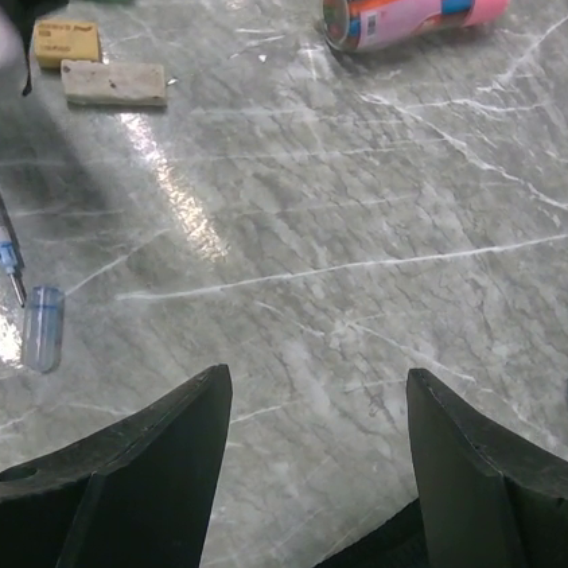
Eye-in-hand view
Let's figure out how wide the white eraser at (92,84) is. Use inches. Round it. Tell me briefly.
Around 1 in, I'd say.
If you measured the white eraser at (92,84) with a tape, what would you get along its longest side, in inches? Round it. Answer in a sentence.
I make the white eraser at (92,84) about 2 in.
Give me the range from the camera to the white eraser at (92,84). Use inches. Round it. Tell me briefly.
Maybe 11 in.
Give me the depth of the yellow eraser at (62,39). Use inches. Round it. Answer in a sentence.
The yellow eraser at (62,39) sits about 11 in away.
